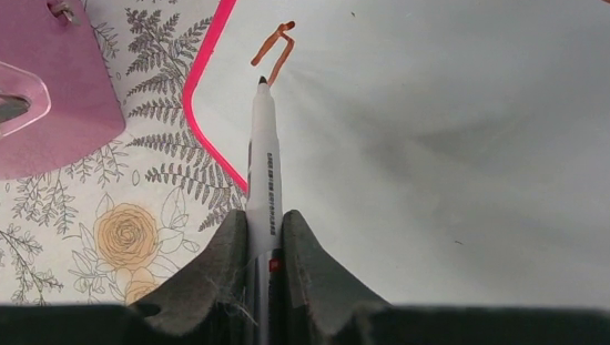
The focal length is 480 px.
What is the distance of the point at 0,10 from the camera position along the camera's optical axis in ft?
0.669

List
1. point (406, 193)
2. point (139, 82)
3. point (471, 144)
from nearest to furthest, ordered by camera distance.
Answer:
point (471, 144)
point (406, 193)
point (139, 82)

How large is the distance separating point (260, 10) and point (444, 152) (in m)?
0.085

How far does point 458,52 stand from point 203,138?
16.0 centimetres

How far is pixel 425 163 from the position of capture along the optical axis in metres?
0.179

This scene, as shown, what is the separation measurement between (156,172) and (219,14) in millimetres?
121

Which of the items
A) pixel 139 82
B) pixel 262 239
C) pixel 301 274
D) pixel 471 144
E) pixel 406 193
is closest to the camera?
pixel 301 274

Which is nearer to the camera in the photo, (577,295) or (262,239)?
(262,239)

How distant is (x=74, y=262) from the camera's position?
0.283 metres

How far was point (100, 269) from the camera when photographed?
0.282 m

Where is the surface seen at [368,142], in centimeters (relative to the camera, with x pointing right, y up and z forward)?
(2.5, 1.2, 19.0)

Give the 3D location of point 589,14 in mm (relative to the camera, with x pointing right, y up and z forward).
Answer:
(67, 37, 117)

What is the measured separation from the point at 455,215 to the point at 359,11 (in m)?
0.083

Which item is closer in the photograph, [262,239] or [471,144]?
[262,239]

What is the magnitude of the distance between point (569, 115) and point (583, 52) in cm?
1.8

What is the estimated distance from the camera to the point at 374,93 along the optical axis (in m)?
0.173

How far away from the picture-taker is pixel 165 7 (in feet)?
0.920

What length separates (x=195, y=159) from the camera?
28.0cm

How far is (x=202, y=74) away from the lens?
0.733 feet

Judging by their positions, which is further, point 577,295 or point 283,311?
point 577,295

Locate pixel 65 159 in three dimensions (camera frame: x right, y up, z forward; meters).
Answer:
(-0.142, 0.008, 0.274)

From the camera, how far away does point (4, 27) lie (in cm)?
20.3

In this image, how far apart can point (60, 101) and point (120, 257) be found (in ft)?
0.342
